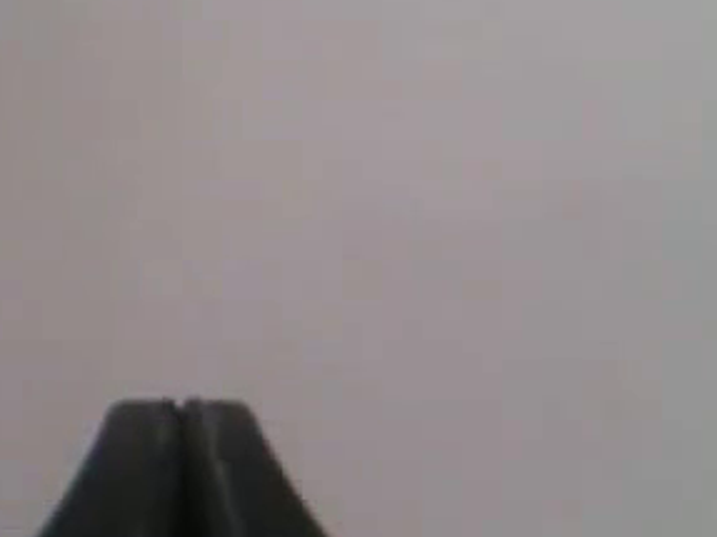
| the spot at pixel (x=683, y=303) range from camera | 36.4 cm |
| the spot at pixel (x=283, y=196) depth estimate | 35.4 cm |
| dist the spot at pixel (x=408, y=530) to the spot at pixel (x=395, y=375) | 4.1 cm |
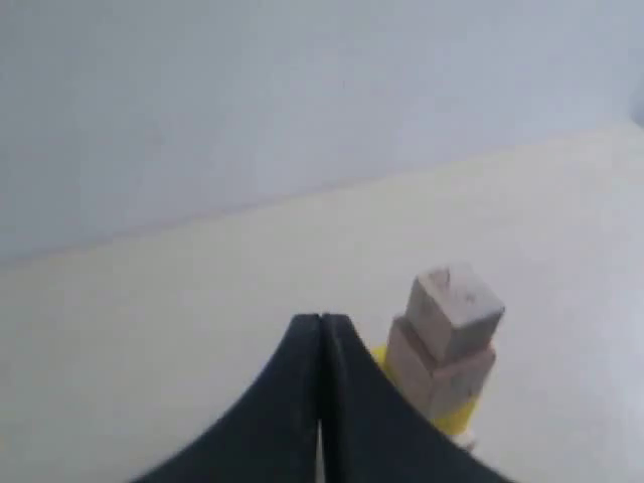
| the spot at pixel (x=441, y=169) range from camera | 82.8 cm |
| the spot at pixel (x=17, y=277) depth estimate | 59.1 cm |
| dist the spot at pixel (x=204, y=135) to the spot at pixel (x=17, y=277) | 27.8 cm |
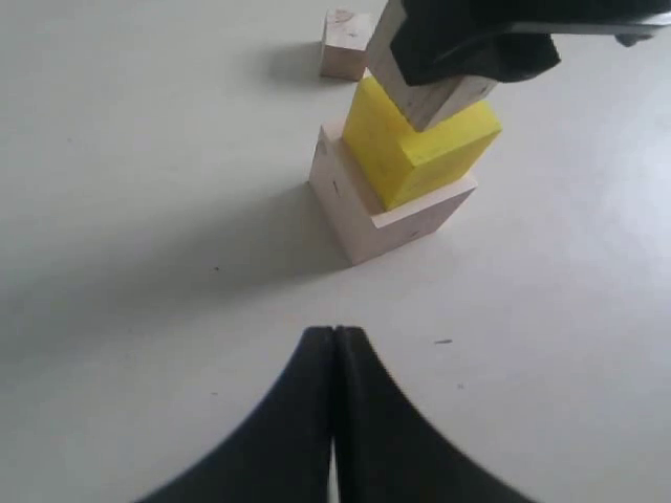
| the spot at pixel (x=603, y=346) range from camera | 39.2 cm |
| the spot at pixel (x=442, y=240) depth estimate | 40.7 cm |
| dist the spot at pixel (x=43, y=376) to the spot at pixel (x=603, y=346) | 39.0 cm |
